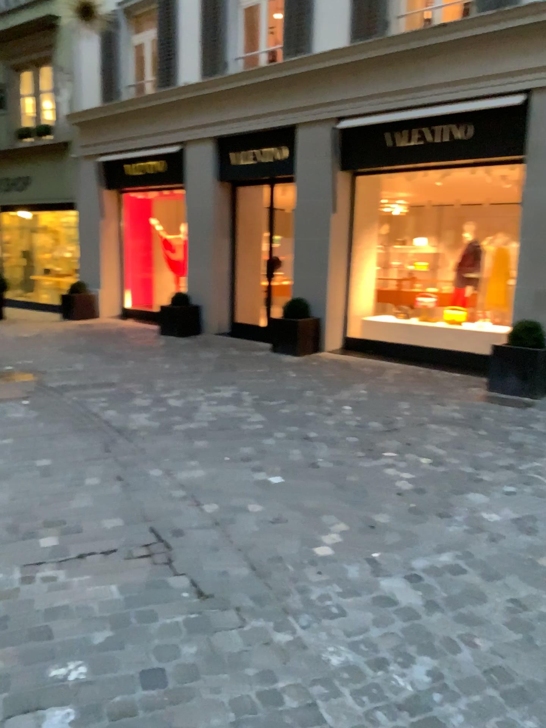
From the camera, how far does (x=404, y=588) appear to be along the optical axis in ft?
8.14

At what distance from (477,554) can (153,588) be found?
1.46 metres

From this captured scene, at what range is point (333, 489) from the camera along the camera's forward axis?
3.55 m

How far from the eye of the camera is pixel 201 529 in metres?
3.01

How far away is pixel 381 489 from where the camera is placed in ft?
11.7

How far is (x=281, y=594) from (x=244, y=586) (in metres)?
0.16

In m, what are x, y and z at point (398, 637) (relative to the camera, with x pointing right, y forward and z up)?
(0.45, 2.17, -1.00)

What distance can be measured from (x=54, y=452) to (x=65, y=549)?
1438mm

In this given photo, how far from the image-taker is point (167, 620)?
2.24 metres

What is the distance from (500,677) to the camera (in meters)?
1.98

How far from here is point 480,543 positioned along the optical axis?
290 centimetres

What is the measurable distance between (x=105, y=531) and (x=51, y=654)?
0.93 m

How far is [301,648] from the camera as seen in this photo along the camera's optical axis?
2.10 m

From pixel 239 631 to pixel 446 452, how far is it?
248cm

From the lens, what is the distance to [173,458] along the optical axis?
405 cm

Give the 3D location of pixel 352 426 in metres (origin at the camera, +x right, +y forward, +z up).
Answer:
(0.64, 4.85, -0.56)

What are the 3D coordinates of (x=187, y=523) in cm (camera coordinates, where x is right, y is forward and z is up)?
(-43, 307, -84)
